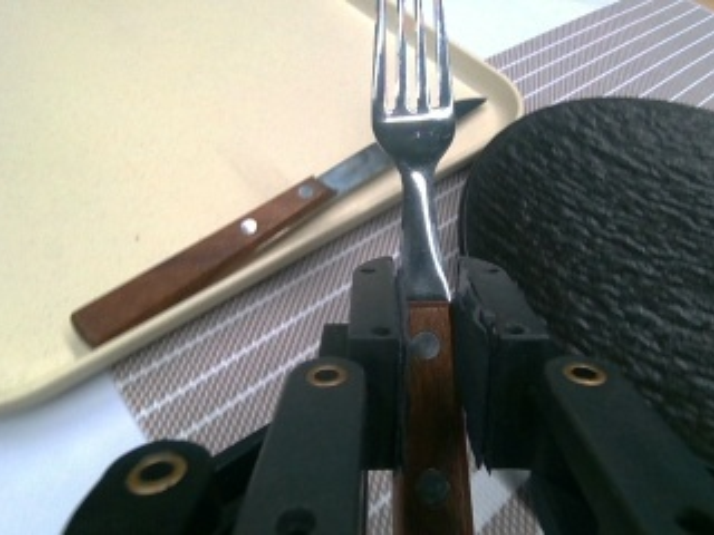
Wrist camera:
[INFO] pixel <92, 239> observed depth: 182 mm
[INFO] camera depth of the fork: 123 mm
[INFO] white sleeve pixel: Not in view
